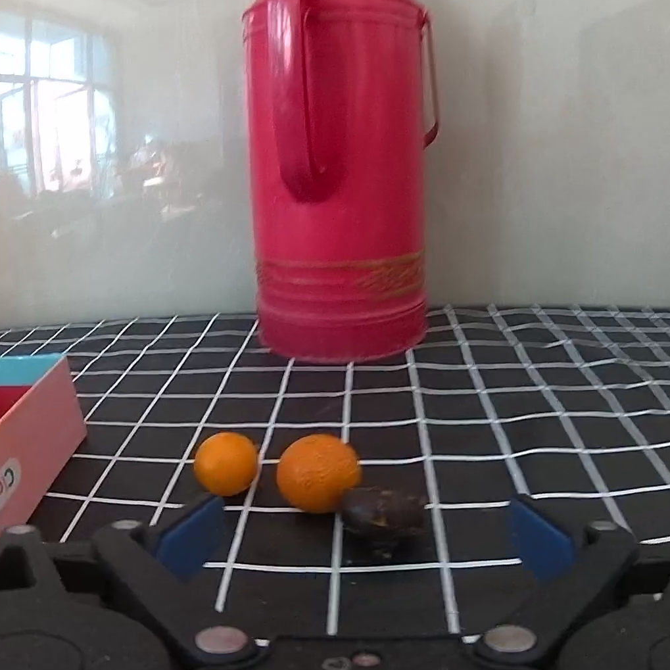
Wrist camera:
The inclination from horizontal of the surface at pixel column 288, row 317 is 83°.
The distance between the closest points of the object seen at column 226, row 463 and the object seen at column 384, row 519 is 0.06 m.
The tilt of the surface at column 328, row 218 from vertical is 3°.
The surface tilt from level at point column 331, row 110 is 89°.
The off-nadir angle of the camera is 68°.
